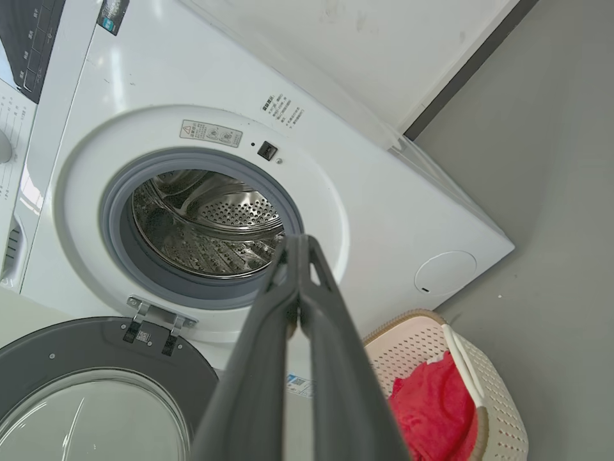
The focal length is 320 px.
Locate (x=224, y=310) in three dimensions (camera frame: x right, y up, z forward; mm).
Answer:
(-171, -164, 645)

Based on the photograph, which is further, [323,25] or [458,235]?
[323,25]

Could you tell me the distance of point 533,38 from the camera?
799 mm

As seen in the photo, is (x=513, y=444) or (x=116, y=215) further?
(x=116, y=215)

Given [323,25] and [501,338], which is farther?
[323,25]

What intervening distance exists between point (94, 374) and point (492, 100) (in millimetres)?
1068

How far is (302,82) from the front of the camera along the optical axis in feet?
1.392

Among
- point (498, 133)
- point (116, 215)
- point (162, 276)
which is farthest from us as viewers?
point (498, 133)

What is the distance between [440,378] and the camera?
0.524 metres

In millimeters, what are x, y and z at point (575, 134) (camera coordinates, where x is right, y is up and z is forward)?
(509, 183, 600)

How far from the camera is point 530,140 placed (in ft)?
2.224

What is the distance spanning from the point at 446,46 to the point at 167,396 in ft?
3.591

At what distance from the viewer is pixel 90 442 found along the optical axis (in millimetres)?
479

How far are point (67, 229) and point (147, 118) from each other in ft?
0.840

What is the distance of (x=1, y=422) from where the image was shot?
16.64 inches

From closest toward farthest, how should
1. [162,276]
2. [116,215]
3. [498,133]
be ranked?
[116,215]
[162,276]
[498,133]

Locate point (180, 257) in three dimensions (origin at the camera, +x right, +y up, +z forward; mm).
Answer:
(-279, -58, 679)

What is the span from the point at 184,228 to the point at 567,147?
89.3 centimetres

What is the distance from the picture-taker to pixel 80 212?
49.0 cm

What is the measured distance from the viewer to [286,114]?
0.405 metres

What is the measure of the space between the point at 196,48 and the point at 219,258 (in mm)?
496

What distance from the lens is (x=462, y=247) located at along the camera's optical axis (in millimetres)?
556

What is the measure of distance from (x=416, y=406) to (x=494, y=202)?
1.474 ft
